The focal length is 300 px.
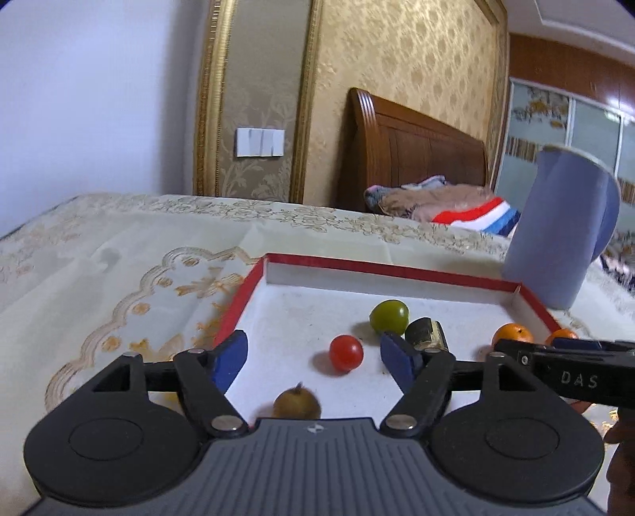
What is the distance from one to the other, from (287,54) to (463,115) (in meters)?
1.674

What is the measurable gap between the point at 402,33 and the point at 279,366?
5.341 feet

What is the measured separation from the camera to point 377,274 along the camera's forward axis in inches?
12.22

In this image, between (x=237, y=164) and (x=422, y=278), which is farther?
(x=237, y=164)

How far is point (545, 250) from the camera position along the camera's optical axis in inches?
13.18

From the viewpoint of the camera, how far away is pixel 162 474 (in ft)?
0.131

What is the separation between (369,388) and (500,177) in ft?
12.435

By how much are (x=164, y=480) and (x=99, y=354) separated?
8.34 inches

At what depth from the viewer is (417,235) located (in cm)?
51.5

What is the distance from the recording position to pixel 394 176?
4.234 feet

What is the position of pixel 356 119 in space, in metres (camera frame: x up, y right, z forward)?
(0.624, 0.180, 1.175)

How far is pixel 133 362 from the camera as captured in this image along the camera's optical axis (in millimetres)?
81

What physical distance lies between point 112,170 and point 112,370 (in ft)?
2.784

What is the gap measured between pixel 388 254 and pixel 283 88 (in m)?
0.730

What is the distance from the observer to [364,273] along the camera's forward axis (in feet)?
1.016

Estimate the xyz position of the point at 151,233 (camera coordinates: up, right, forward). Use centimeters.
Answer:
(4.5, -24.5, 39.7)

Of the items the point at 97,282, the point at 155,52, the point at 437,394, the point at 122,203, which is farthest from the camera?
the point at 155,52

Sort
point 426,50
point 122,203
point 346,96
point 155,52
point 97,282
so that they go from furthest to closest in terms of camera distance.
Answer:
point 426,50, point 346,96, point 155,52, point 122,203, point 97,282

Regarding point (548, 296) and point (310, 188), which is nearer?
point (548, 296)

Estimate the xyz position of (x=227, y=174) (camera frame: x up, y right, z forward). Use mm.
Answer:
(273, -267, 855)

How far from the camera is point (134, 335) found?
0.709 feet

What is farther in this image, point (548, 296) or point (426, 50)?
point (426, 50)

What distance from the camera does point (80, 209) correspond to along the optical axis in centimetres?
46.5
